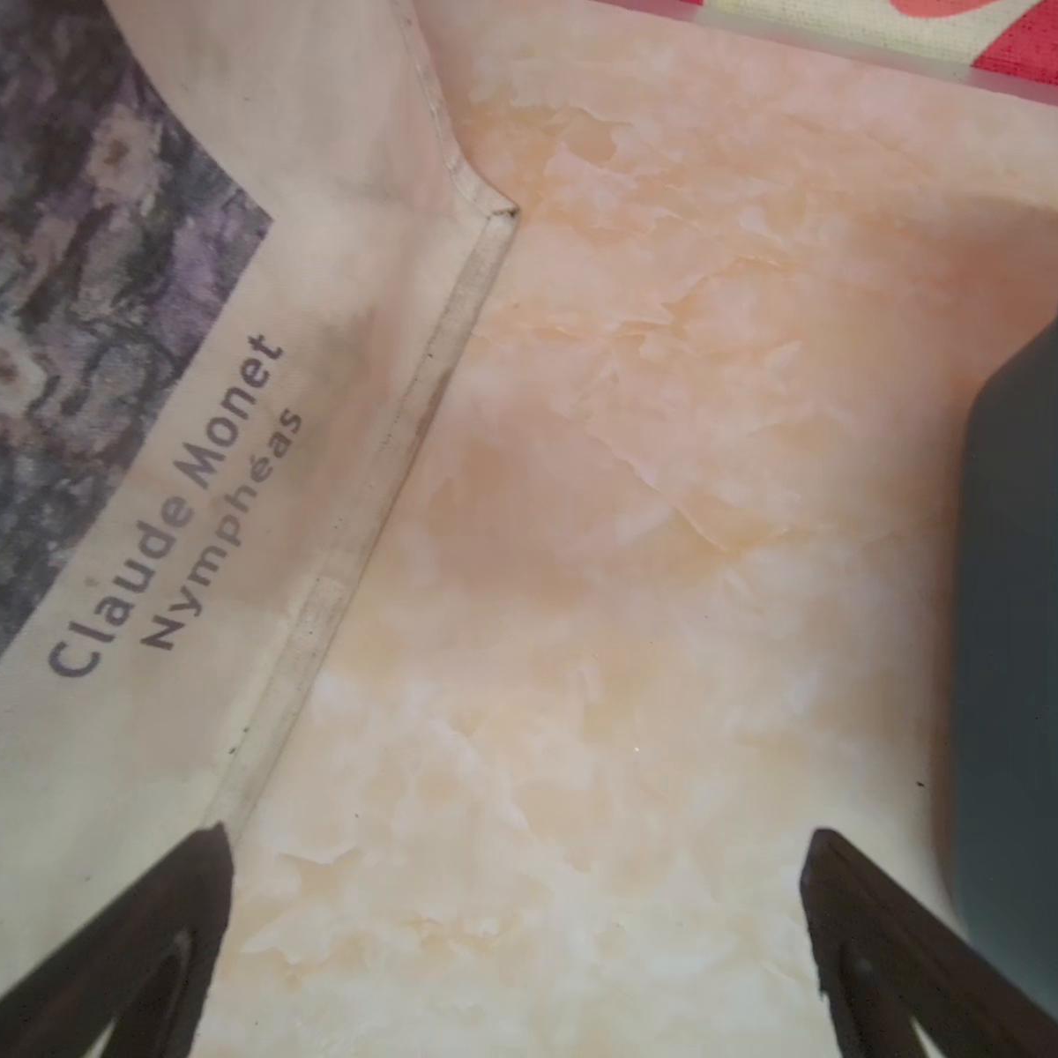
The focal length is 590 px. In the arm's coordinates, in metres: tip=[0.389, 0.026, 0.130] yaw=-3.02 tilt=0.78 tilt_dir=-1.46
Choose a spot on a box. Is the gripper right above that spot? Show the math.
Box: pixel (1027, 550)
Spot straight below the gripper: (515, 783)
Error right in the picture: about 0.151 m
Error up in the picture: about 0.065 m
Picture right, in the arm's axes = (cos(yaw), sin(yaw)) = (cos(-3.02), sin(-3.02)) = (-0.993, -0.121)
Picture up, in the arm's axes = (-sin(yaw), cos(yaw)) = (0.121, -0.993)
Move = error right * picture right + error up * picture up = 0.151 * (-0.993, -0.121) + 0.065 * (0.121, -0.993) = (-0.142, -0.083) m
Target = tip + move = (0.389, 0.026) + (-0.142, -0.083) = (0.247, -0.057) m
Distance to move = sqrt((-0.142)^2 + (-0.083)^2) = 0.164 m
Lined up (within 0.02 m)? 0.164 >= 0.02, so no
